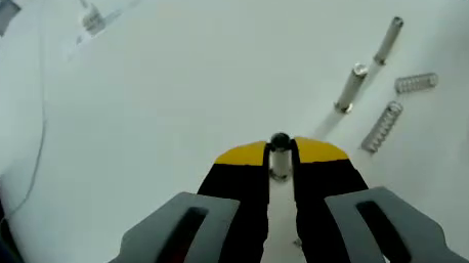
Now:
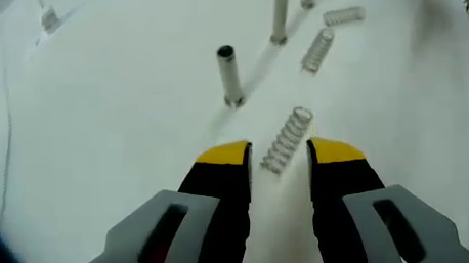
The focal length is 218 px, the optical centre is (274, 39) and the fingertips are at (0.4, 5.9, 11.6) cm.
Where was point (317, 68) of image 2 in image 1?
[379, 147]
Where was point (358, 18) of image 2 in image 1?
[430, 85]
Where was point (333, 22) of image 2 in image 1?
[404, 89]
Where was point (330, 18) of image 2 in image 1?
[401, 85]
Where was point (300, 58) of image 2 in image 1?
[362, 137]
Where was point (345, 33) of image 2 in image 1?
[414, 102]
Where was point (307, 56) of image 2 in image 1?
[370, 136]
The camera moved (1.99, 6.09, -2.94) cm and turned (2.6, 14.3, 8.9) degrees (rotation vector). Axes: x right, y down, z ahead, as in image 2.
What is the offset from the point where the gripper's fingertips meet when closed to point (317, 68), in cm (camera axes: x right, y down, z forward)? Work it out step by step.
Same point in image 1: (379, 147)
Lens distortion: too large to triangulate
Estimated depth ≈ 19.3 cm
Right of the camera = (x − centre x) × depth ÷ focal length = (317 − 274) × 19.3 ÷ 218 = 3.8 cm
Down from the camera = (y − centre y) × depth ÷ focal length = (68 − 39) × 19.3 ÷ 218 = 2.6 cm
From the fingertips = (right, down, depth) − fingertips = (3.8, 2.6, 19.3) − (0.4, 5.9, 11.6) = (3.4, -3.3, 7.7) cm
If I closed now, would that point be between the fingertips? no
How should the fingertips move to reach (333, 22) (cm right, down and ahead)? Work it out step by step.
Same point in image 1: (404, 89)
Lens distortion: too large to triangulate
Estimated depth ≈ 24.2 cm
Right of the camera ≈ 6.7 cm
Down from the camera ≈ -2.0 cm
From the fingertips = (right, down, depth) − fingertips = (6.7, -2.0, 24.2) − (0.4, 5.9, 11.6) = (6.3, -7.9, 12.6) cm
If I closed now, would that point be between the fingertips? no
